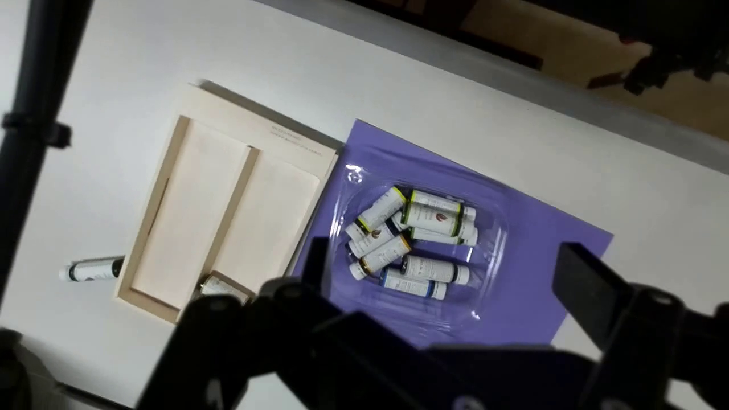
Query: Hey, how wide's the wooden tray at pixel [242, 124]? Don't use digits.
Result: nineteen centimetres
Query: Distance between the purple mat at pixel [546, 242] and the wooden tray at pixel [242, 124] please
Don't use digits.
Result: thirty-eight centimetres
